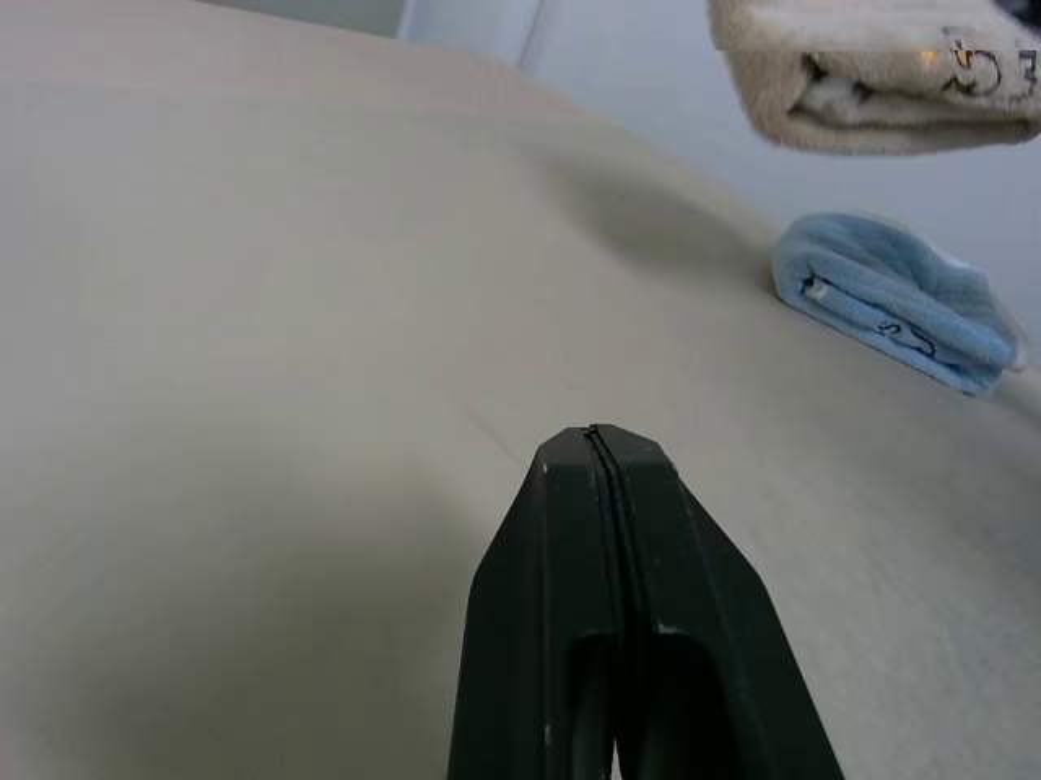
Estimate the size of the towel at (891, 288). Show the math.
True span ≈ 17.9 cm
Edge pixels: (784, 235), (1027, 356)
Span in pixels = √((1027 − 784)² + (356 − 235)²) = 271 px
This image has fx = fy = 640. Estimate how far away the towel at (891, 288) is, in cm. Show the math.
Depth = focal length × true span ÷ span in pixels = 640 × 17.9 ÷ 271 = 42.3 cm
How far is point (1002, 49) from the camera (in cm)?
27.3
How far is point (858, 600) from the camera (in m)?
0.221
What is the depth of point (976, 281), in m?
0.457
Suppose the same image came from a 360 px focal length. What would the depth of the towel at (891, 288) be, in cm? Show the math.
Depth = focal length × true span ÷ span in pixels = 360 × 17.9 ÷ 271 = 23.8 cm
